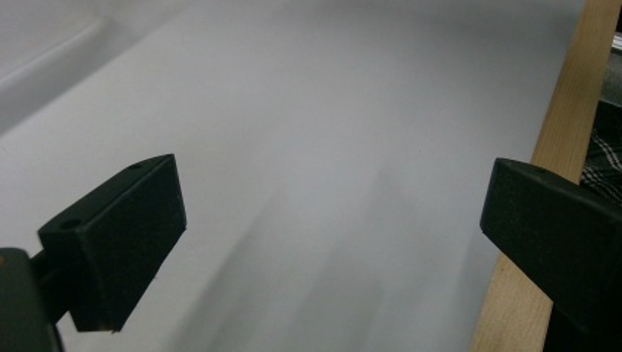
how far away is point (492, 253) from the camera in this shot Roughly 13.3 cm.
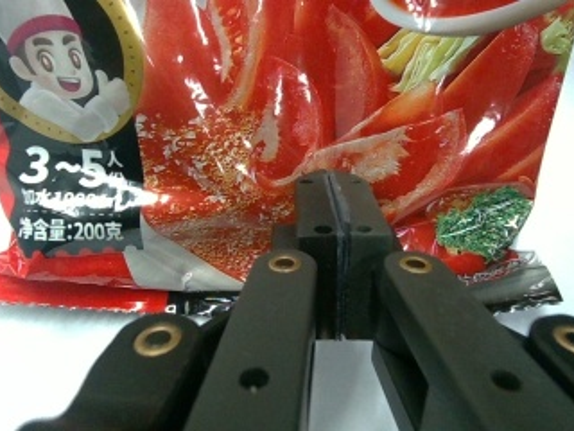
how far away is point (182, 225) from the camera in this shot Roughly 10.8 cm.
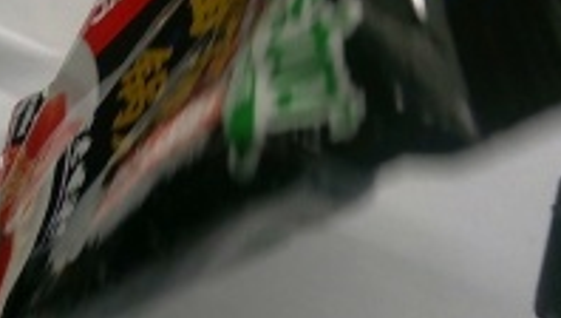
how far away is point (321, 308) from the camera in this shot Roughly 20.9 cm.
